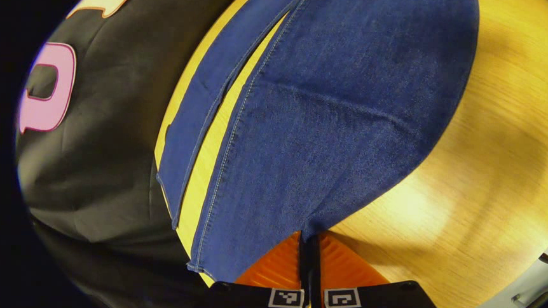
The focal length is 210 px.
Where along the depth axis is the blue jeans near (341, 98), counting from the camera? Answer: 13.9 cm
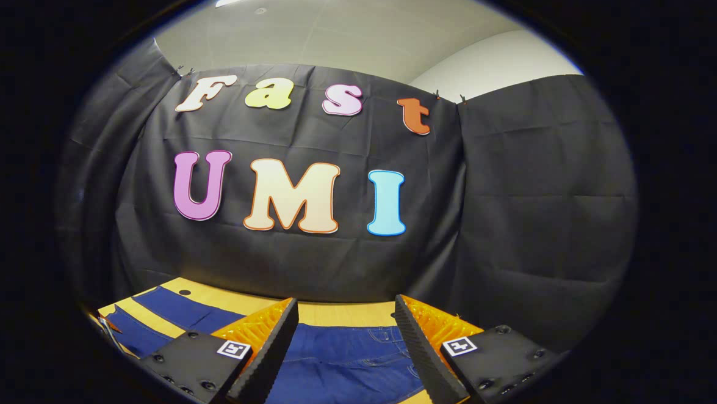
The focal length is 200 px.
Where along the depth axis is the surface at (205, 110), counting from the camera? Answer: 59.5 cm
